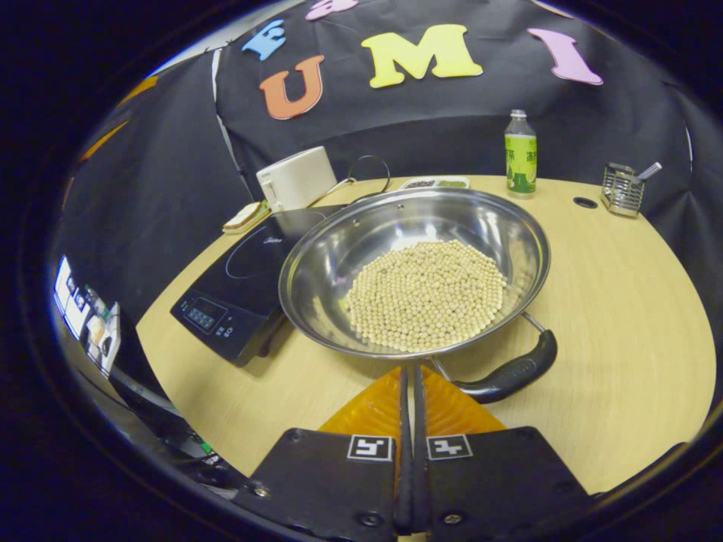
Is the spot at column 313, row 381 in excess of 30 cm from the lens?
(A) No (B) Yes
A
